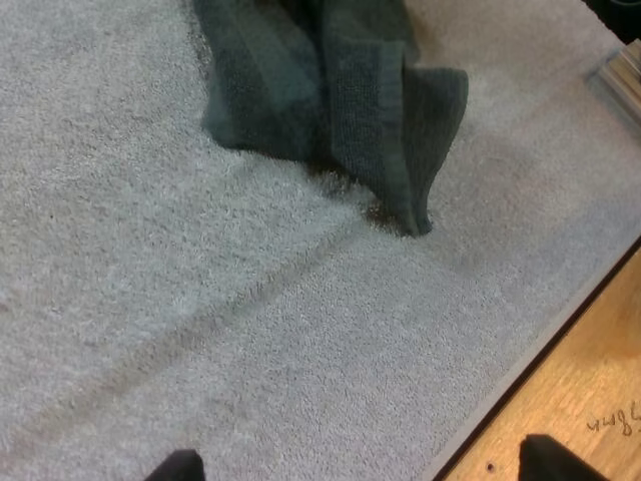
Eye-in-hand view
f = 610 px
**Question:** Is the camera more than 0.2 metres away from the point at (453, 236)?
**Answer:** yes

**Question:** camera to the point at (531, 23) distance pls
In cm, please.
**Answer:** It's roughly 51.4 centimetres from the lens.

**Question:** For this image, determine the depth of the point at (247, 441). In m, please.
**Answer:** The depth is 0.302 metres.

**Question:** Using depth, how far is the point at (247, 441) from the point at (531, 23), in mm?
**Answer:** Close to 411 millimetres.

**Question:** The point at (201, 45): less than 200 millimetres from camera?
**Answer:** no

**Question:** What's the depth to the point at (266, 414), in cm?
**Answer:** The depth is 31.1 centimetres.

